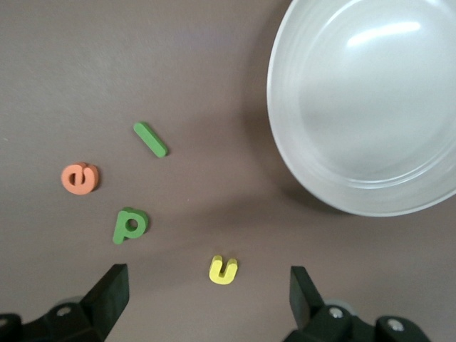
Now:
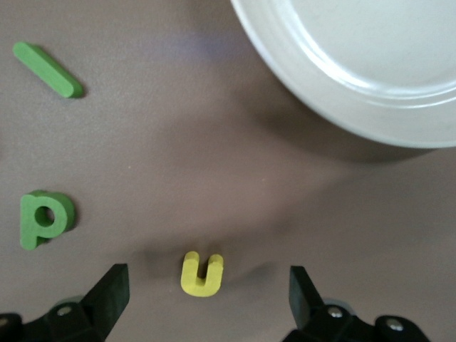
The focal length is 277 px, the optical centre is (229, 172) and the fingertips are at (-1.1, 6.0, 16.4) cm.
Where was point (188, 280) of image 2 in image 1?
[214, 273]
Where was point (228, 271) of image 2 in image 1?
[239, 270]
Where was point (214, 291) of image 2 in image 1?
[229, 281]
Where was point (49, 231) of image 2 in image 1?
[132, 234]
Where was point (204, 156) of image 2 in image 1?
[234, 198]
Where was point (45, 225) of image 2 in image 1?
[131, 230]
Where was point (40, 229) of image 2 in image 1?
[127, 232]
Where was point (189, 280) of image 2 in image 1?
[214, 273]
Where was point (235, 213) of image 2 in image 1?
[249, 234]
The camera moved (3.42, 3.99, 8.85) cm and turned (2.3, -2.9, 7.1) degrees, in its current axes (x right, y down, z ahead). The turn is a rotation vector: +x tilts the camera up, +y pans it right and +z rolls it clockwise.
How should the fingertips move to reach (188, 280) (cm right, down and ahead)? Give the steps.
Match in image 1: (214, 273)
Lens distortion: small
With the camera's turn undone = (214, 273) rotated by (-2.3, 2.9, -7.1) degrees = (241, 286)
Disparity in x = 241 - 188 = 53 px
Pixels from centre = 241 - 229 = 12 px
Depth = (focal length × move right - pixels from centre × move ahead) / disparity = (277 × 3.42 - 12 × 8.85) / 53 = (947.34 - 106.2) / 53 = 841.14 / 53 = 15.9 cm
Right of the camera = (x - centre x) × depth / focal length = (188 - 229) × 15.9 / 277 = -2.4 cm
Down from the camera = (y - centre y) × depth / focal length = (280 - 172) × 15.9 / 277 = 6.2 cm
Offset = (right, down, depth) - fingertips = (-2.4, 6.2, 15.9) - (-1.1, 6.0, 16.4) = (-1.3, 0.2, -0.5) cm
Is that point where the fingertips would close? yes
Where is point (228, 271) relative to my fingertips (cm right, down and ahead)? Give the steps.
Match in image 1: (239, 270)
Lens distortion: small
With the camera's turn undone = (239, 270) rotated by (-2.3, 2.9, -7.1) degrees = (266, 280)
Disparity in x = 266 - 228 = 38 px
Pixels from centre = 266 - 229 = 37 px
Depth = (focal length × move right - pixels from centre × move ahead) / disparity = (277 × 3.42 - 37 × 8.85) / 38 = (947.34 - 327.45) / 38 = 619.89 / 38 = 16.3 cm
Right of the camera = (x - centre x) × depth / focal length = (228 - 229) × 16.3 / 277 = -0.1 cm
Down from the camera = (y - centre y) × depth / focal length = (271 - 172) × 16.3 / 277 = 5.8 cm
Offset = (right, down, depth) - fingertips = (-0.1, 5.8, 16.3) - (-1.1, 6.0, 16.4) = (1.0, -0.2, -0.1) cm
Is that point where the fingertips would close? yes
